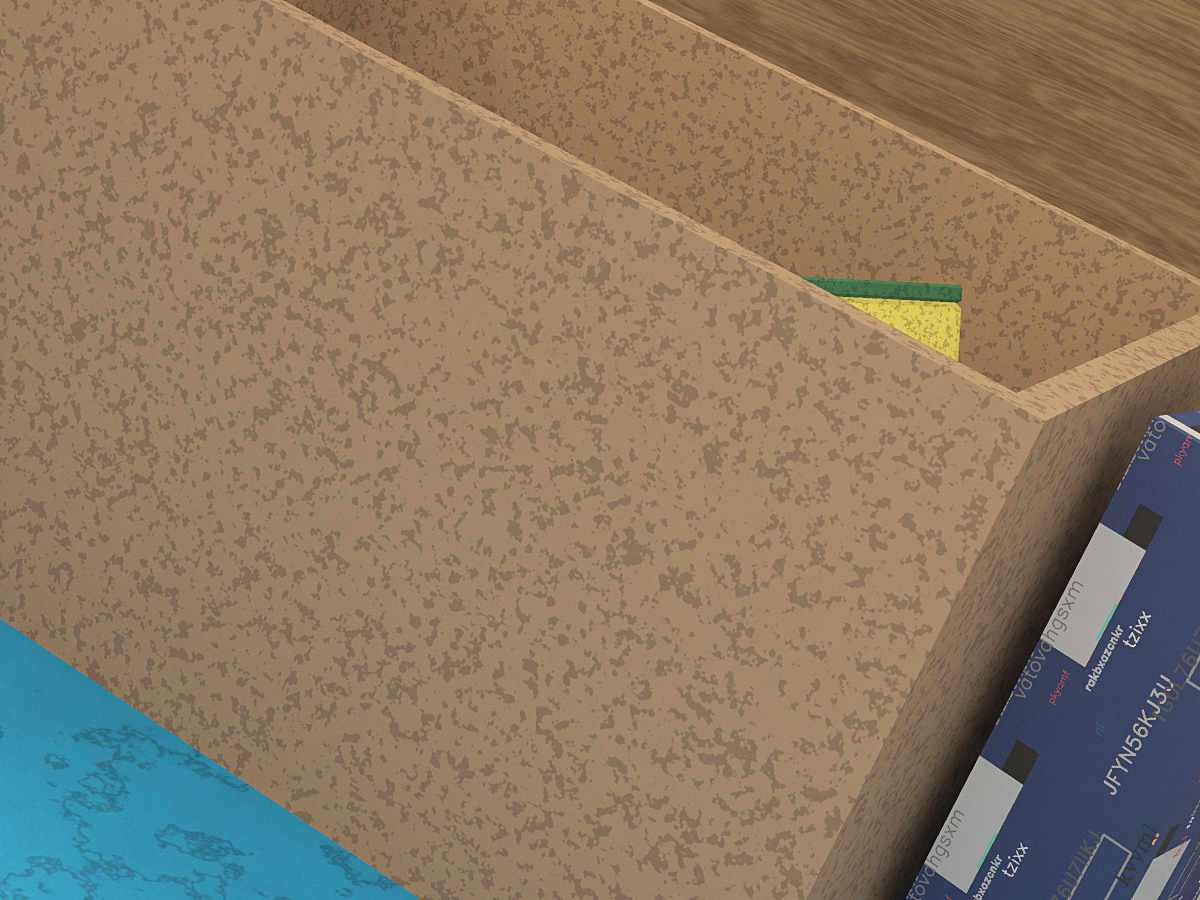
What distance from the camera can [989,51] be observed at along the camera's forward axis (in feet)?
13.61

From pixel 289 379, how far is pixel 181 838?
13.8 centimetres

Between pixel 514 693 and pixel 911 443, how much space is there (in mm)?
144

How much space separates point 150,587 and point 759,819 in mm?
209

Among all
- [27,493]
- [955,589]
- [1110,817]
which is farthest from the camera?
[27,493]

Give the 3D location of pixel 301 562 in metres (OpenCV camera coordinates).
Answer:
(-0.089, 0.034, 0.747)

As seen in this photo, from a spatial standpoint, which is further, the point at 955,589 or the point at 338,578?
the point at 338,578

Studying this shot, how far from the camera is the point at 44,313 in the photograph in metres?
0.78

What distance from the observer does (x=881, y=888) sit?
2.631 feet

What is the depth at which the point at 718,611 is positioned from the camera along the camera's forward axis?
0.69 m

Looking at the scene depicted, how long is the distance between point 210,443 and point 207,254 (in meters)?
0.06

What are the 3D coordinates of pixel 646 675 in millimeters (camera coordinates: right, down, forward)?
(13, 64, 703)

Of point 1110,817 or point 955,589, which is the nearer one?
point 955,589

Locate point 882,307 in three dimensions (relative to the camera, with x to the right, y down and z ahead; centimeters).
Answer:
(9.5, -4.8, 83.5)

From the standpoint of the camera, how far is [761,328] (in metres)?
0.67

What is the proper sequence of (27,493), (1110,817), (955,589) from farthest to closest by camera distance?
(27,493) → (1110,817) → (955,589)

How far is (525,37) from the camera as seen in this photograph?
1009 millimetres

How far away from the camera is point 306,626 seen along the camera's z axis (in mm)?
750

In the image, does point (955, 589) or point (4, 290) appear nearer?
point (955, 589)

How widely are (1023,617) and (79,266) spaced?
0.31 m

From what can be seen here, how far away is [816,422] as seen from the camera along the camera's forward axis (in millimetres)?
670

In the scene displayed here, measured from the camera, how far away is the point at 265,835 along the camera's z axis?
29.30 inches

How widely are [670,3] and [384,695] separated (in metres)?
3.59
